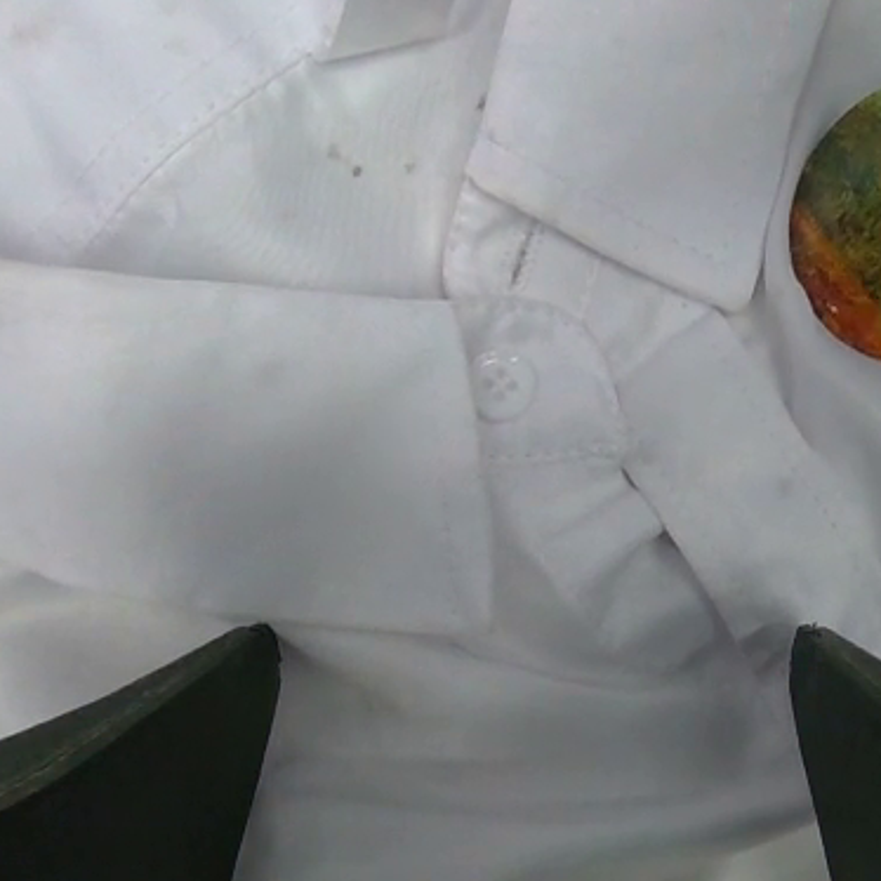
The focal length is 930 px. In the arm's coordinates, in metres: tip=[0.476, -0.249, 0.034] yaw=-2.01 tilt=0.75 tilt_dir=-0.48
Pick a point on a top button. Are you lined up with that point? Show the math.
Top button: at (502, 373)
Going straight down, the gripper lands at: (529, 652)
Offset right in the picture ≈ -0.004 m
Offset up in the picture ≈ 0.043 m
Picture right, in the arm's axes = (cos(yaw), sin(yaw)) = (cos(-2.01), sin(-2.01)) = (-0.425, -0.905)
Picture up, in the arm's axes = (-sin(yaw), cos(yaw)) = (0.905, -0.425)
Move = offset right · picture right + offset up · picture up = -0.004 · (-0.425, -0.905) + 0.043 · (0.905, -0.425) = (0.041, -0.015) m
New position = tip + move = (0.476, -0.249) + (0.041, -0.015) = (0.517, -0.264) m
Length of the move = √(0.041² + (-0.015)²) = 0.044 m
Lined up (within 0.02 m)? 0.044 ≥ 0.02, so no
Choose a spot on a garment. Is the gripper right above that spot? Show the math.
Garment: at (413, 354)
Going straight down, the gripper lands at: (529, 652)
Offset right in the picture ≈ -0.016 m
Offset up in the picture ≈ 0.046 m
Picture right, in the arm's axes = (cos(yaw), sin(yaw)) = (cos(-2.01), sin(-2.01)) = (-0.425, -0.905)
Picture up, in the arm's axes = (-sin(yaw), cos(yaw)) = (0.905, -0.425)
Move = offset right · picture right + offset up · picture up = -0.016 · (-0.425, -0.905) + 0.046 · (0.905, -0.425) = (0.048, -0.005) m
New position = tip + move = (0.476, -0.249) + (0.048, -0.005) = (0.524, -0.254) m
Length of the move = √(0.048² + (-0.005)²) = 0.048 m
Lined up (within 0.02 m)? 0.048 ≥ 0.02, so no
